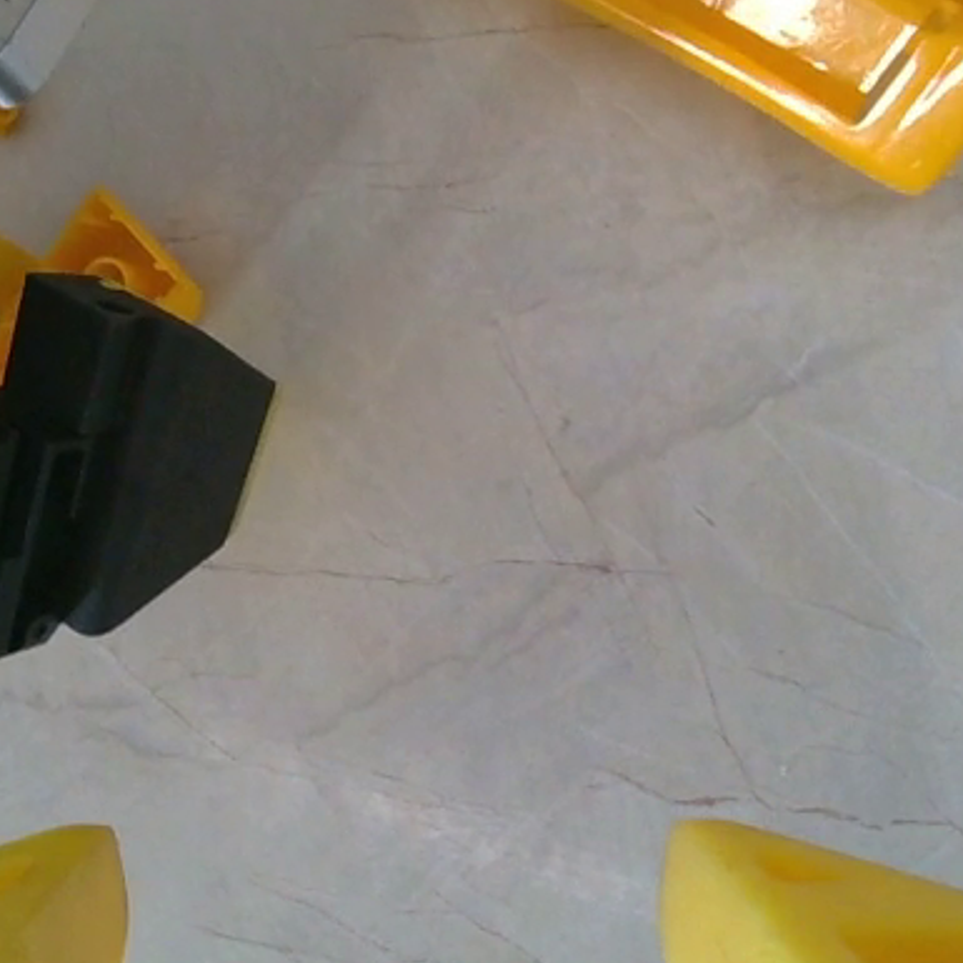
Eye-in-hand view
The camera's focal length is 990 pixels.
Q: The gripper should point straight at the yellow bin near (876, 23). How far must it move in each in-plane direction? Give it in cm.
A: right 7.2, up 7.3
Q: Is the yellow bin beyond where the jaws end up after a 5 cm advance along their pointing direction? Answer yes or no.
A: Yes
